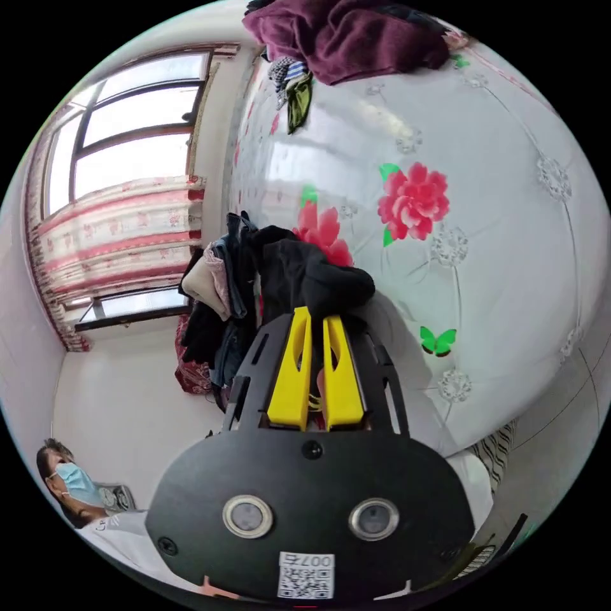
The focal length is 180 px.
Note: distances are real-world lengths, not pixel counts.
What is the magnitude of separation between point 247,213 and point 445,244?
952mm

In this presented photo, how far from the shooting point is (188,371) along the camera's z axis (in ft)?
4.774

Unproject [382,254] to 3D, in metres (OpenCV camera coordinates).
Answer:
(0.098, -0.074, 0.214)

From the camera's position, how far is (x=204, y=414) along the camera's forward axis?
153.1cm

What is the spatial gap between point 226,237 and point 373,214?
2.579 feet

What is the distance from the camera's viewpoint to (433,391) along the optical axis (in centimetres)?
17.1

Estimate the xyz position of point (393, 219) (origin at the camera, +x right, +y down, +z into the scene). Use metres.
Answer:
(0.106, -0.113, 0.188)

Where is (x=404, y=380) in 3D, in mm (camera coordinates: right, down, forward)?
(129, 91, 207)

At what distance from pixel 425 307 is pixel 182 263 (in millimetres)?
2412

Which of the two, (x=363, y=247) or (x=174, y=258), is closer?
(x=363, y=247)

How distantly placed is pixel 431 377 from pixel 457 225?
16.9 centimetres

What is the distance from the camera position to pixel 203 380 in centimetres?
150.2

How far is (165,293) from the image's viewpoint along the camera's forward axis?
74.92 inches

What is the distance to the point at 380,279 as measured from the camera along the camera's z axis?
0.223m

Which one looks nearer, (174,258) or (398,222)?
(398,222)

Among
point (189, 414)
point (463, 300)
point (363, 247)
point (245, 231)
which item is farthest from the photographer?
point (189, 414)

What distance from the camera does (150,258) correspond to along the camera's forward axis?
1.524m

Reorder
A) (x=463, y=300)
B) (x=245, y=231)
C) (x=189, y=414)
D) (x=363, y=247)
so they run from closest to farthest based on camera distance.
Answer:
(x=463, y=300) < (x=363, y=247) < (x=245, y=231) < (x=189, y=414)

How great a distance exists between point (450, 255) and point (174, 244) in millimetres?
2347

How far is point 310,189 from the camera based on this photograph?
0.330m

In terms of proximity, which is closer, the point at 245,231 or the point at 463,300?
the point at 463,300

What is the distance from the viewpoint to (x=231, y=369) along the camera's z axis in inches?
38.47

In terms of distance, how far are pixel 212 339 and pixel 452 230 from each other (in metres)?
1.082
